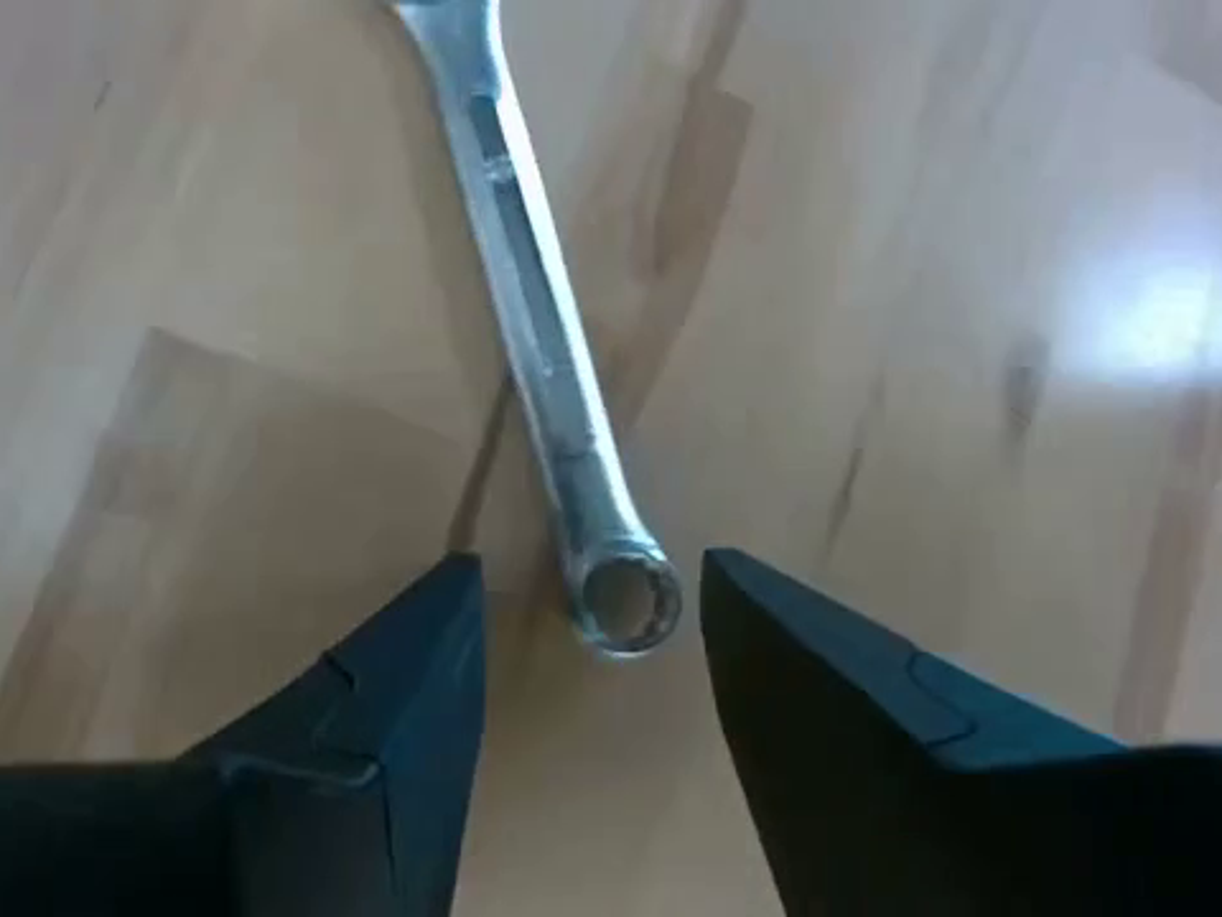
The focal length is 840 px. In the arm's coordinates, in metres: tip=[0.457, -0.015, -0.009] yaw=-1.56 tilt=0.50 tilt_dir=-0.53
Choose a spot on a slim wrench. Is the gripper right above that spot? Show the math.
Slim wrench: pixel (619, 569)
Where the gripper would land: (609, 590)
Offset right in the image ≈ 0.001 m
Offset up in the image ≈ 0.003 m
Image right, in the arm's axes = (cos(yaw), sin(yaw)) = (cos(-1.56), sin(-1.56)) = (0.011, -1.000)
Image up, in the arm's axes = (-sin(yaw), cos(yaw)) = (1.000, 0.011)
Move = offset right × image right + offset up × image up = 0.001 × (0.011, -1.000) + 0.003 × (1.000, 0.011) = (0.003, -0.001) m
Target = tip + move = (0.457, -0.015) + (0.003, -0.001) = (0.460, -0.016) m
Distance to move = √(0.003² + (-0.001)²) = 0.003 m
Lined up (within 0.02 m)? 0.003 < 0.02, so yes
